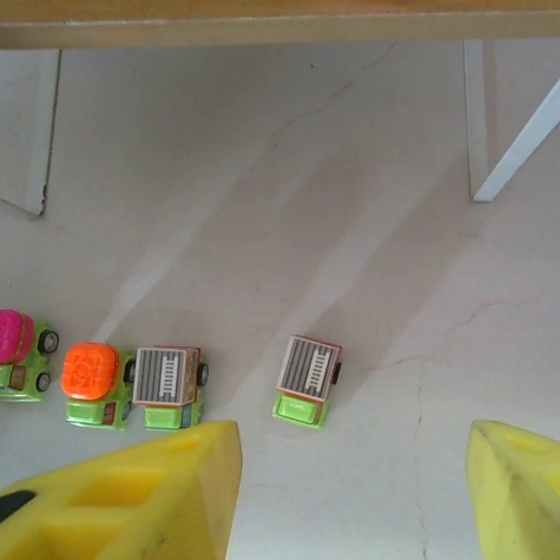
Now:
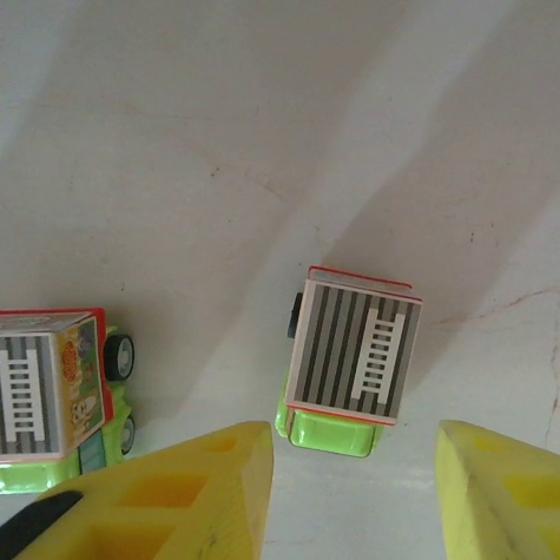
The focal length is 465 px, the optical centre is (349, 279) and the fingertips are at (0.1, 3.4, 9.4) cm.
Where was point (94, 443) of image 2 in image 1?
[188, 410]
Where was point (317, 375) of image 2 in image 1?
[291, 377]
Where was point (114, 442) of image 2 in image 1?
[195, 413]
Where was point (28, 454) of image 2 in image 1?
[167, 402]
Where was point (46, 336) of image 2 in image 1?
[183, 351]
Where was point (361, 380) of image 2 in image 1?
[309, 380]
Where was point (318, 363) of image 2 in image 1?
[292, 372]
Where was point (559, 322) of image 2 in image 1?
[421, 374]
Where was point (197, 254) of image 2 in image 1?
[244, 328]
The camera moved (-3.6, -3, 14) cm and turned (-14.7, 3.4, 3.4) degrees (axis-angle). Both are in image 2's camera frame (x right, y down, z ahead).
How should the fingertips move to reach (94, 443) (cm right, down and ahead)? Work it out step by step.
Match in image 1: (188, 410)
Lens distortion: small
Corrected for the turn = (188, 410) rotated by (14.7, -3.4, -3.4) degrees = (168, 299)
Parallax in y = 299 − 443 = -144 px
Pixels from centre = 299 − 279 = 20 px
Depth = (focal length × move down − pixels from centre × move ahead) ÷ parallax = (465 × (-3) − 20 × 14) ÷ (-144) = (-1395 − 280) ÷ (-144) = -1675 ÷ (-144) = 11.6 cm
Right of the camera = (x − centre x) × depth ÷ focal length = (94 − 349) × 11.6 ÷ 465 = -6.4 cm
Down from the camera = (y − centre y) × depth ÷ focal length = (443 − 279) × 11.6 ÷ 465 = 4.1 cm
Offset = (right, down, depth) − fingertips = (-6.4, 4.1, 11.6) − (0.1, 3.4, 9.4) = (-6.5, 0.7, 2.2) cm
Between the fingers? no
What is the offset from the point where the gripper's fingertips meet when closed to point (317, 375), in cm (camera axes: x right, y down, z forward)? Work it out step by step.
Match in image 1: (291, 377)
Lens distortion: small
Corrected for the turn = (291, 377) rotated by (14.7, -3.4, -3.4) degrees = (266, 261)
Parallax in y = 261 − 375 = -114 px
Pixels from centre = 261 − 279 = -18 px
Depth = (focal length × move down − pixels from centre × move ahead) ÷ parallax = (465 × (-3) − (-18) × 14) ÷ (-114) = (-1395 − (-252)) ÷ (-114) = -1143 ÷ (-114) = 10.0 cm
Right of the camera = (x − centre x) × depth ÷ focal length = (317 − 349) × 10.0 ÷ 465 = -0.7 cm
Down from the camera = (y − centre y) × depth ÷ focal length = (375 − 279) × 10.0 ÷ 465 = 2.1 cm
Offset = (right, down, depth) − fingertips = (-0.7, 2.1, 10.0) − (0.1, 3.4, 9.4) = (-0.8, -1.3, 0.6) cm
Between the fingers? maybe
